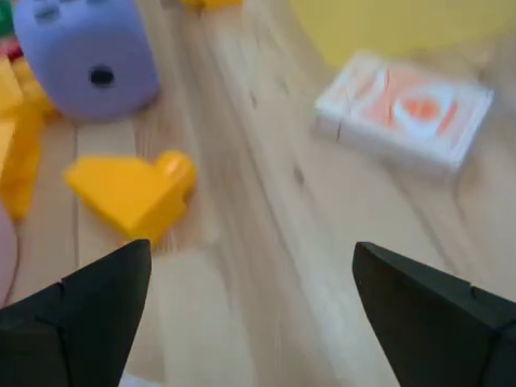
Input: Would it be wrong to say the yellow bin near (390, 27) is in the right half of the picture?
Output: no
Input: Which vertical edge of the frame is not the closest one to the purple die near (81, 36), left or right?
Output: right
